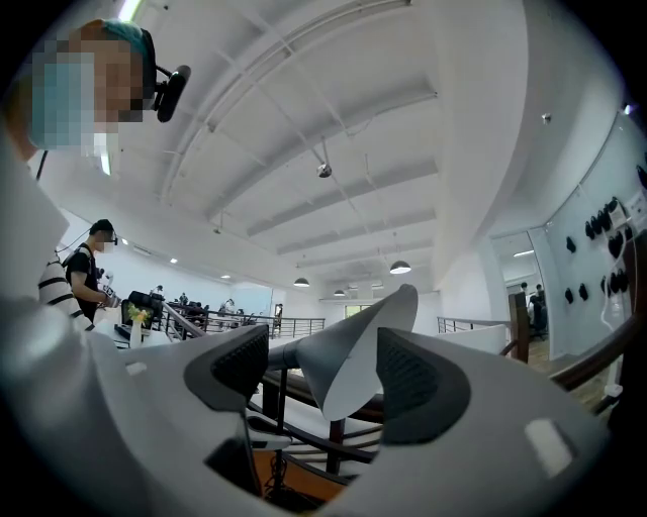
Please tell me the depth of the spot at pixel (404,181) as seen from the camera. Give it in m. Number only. 3.005
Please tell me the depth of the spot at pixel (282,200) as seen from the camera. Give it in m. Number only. 4.015
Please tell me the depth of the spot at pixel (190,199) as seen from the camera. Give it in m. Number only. 3.643
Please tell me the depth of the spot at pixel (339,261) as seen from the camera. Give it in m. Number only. 6.315
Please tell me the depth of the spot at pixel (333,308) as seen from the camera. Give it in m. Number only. 6.434
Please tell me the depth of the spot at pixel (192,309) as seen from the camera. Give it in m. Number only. 4.493
